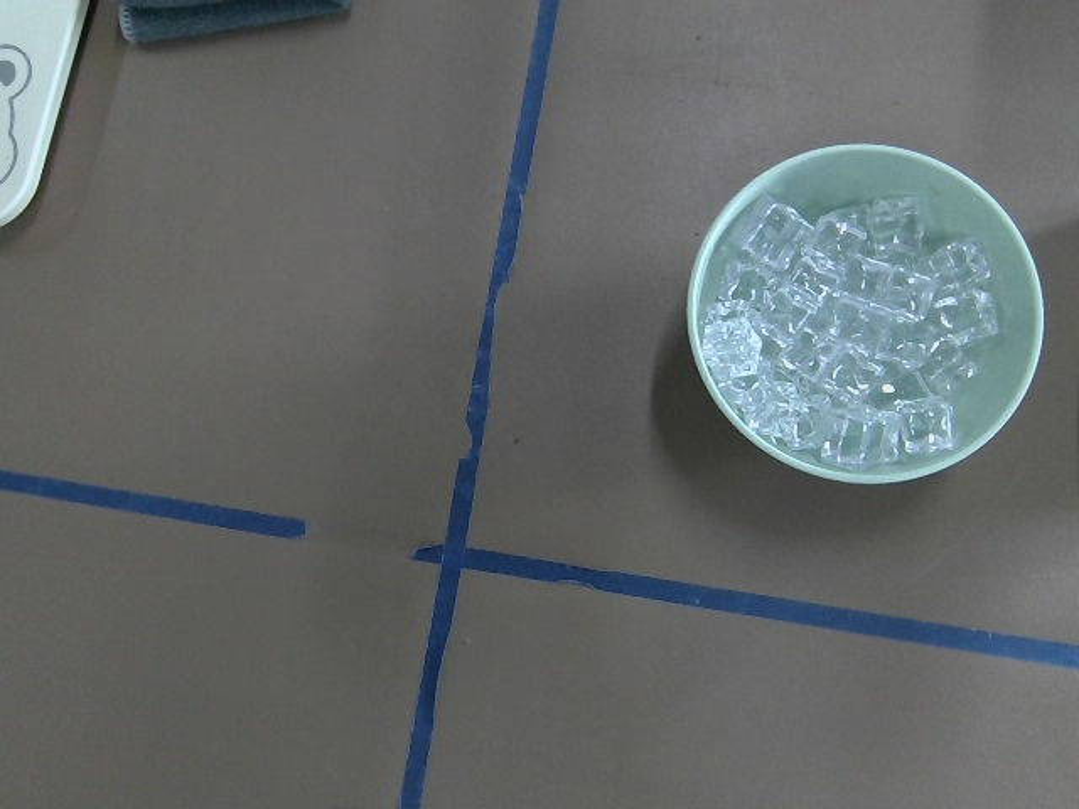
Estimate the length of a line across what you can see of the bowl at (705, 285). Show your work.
Real size ≈ 13.8 cm
Edge pixels: (865, 145), (865, 484)
Apparent size = 484 - 145 = 339 px
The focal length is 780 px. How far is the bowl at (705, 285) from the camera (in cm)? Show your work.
Distance from the camera = focal length · real size / apparent size = 780 · 13.8 / 339 = 31.8 cm
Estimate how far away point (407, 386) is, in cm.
37.6
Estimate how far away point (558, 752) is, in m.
0.35
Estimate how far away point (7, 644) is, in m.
0.38
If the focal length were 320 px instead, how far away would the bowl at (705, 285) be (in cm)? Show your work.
Distance from the camera = focal length · real size / apparent size = 320 · 13.8 / 339 = 13.0 cm
